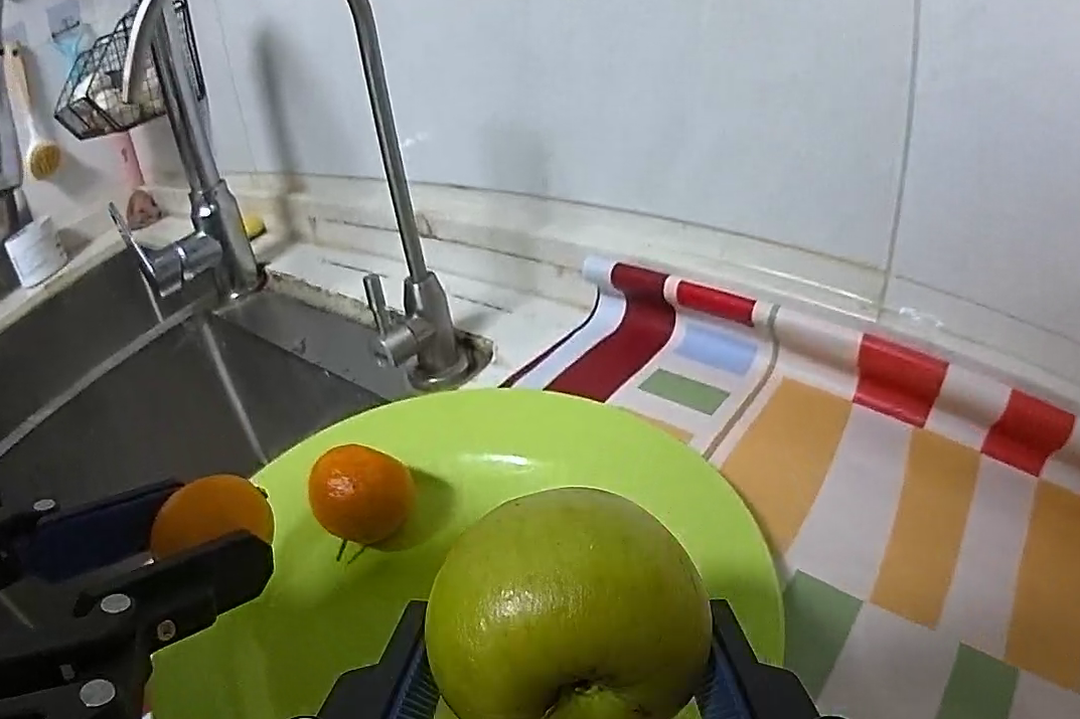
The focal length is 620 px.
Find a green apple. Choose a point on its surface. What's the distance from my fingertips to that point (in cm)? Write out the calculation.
Where the fingertips would meet: pixel (571, 619), depth ≈ 12.9 cm
Green apple: pixel (569, 621), depth ≈ 8.3 cm
Ahead = object depth - fingertip depth = 8.3 - 12.9 = -4.6 cm
Right of the fingertips ≈ -0.1 cm
Down from the fingertips ≈ -1.3 cm
Total distance = √(ahead² + right² + down²) = √((-4.6)² + (-0.1)² + (-1.3)²) = 4.8 cm
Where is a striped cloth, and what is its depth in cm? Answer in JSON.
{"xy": [1012, 561], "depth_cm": 20.0}
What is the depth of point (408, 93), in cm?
36.2
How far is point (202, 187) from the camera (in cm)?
41.7
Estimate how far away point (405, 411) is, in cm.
27.2
